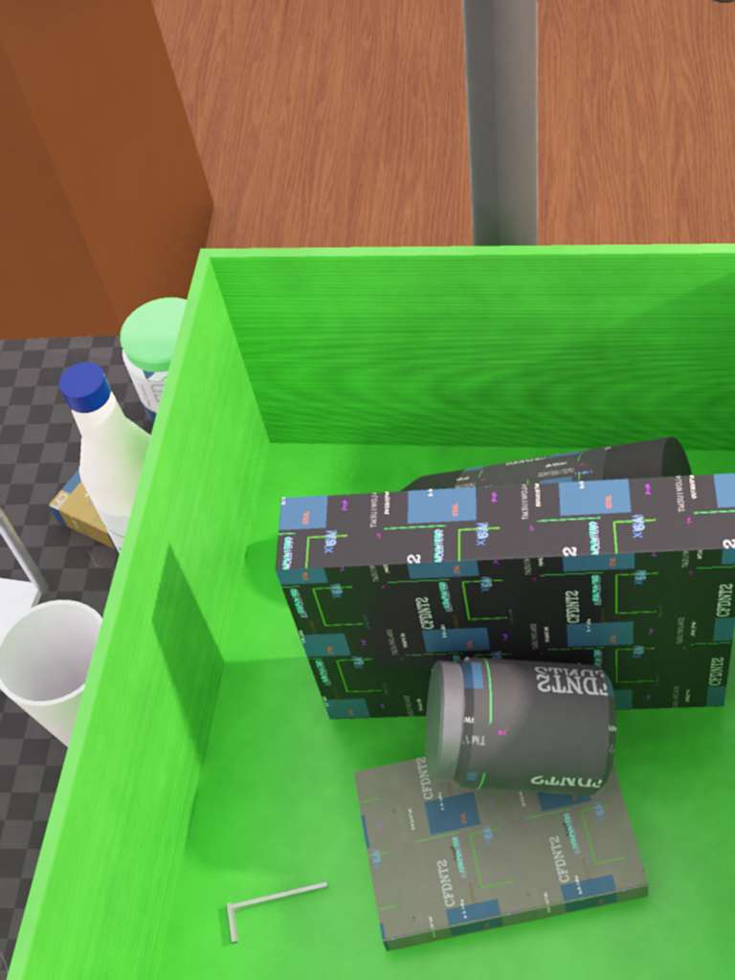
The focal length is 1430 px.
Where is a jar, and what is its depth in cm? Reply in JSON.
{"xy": [521, 725], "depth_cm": 87.9}
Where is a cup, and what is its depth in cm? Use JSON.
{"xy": [50, 661], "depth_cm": 103.2}
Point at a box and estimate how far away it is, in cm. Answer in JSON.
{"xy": [514, 587], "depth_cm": 86.7}
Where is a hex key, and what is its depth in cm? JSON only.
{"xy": [264, 901], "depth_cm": 94.8}
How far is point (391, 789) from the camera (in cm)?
96.3
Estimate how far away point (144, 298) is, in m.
2.231
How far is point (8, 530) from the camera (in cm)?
105.4
